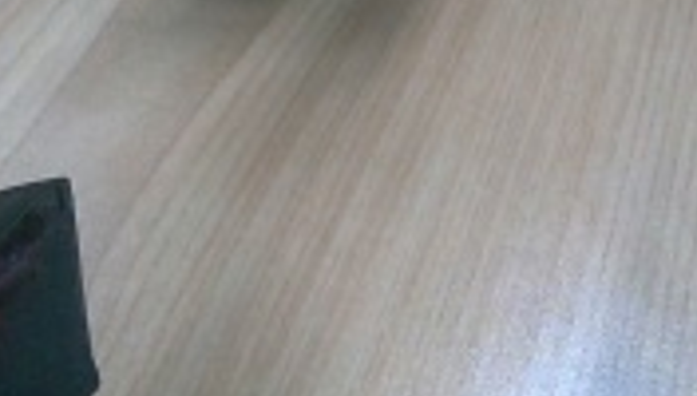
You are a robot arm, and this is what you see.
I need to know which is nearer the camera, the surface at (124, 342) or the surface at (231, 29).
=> the surface at (124, 342)
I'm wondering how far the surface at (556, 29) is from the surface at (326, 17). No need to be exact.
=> 5 cm
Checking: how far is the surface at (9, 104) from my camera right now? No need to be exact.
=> 14 cm
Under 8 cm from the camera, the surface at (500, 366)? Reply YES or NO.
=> NO
